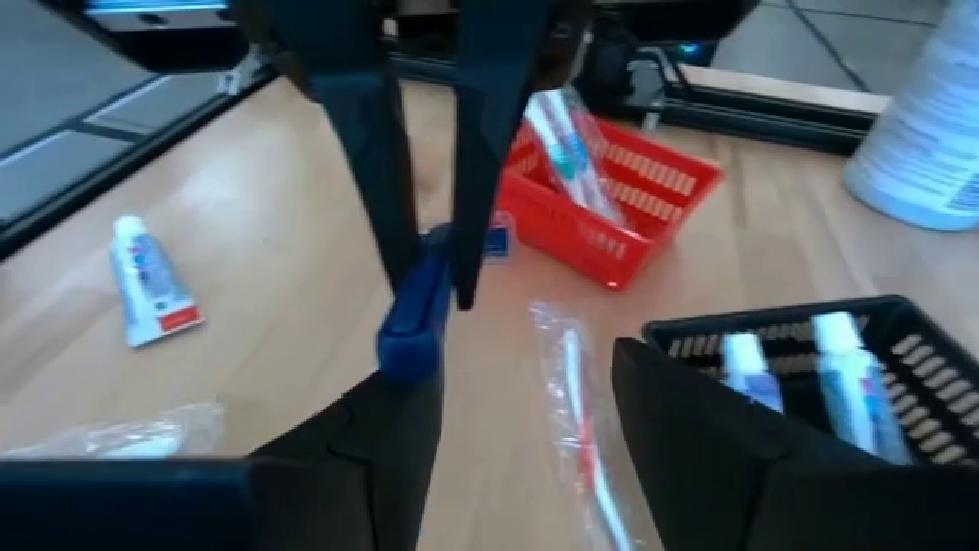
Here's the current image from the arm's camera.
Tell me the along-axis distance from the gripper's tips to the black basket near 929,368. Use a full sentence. Along where the gripper points, the separation between its tips and the black basket near 929,368 is 12 cm.
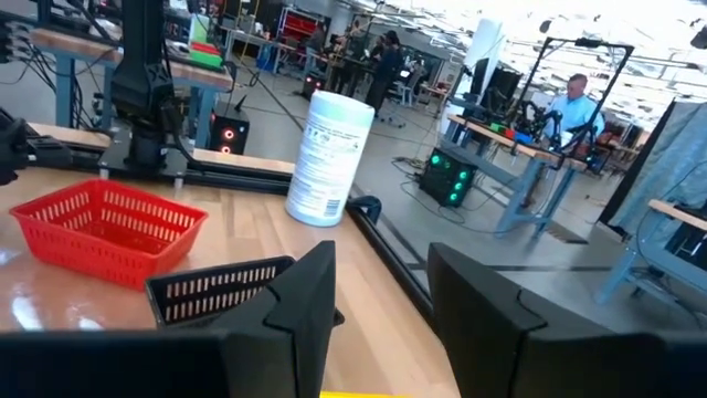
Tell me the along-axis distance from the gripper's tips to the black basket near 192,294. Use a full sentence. Along where the gripper points, the separation between its tips and the black basket near 192,294 is 20 cm.
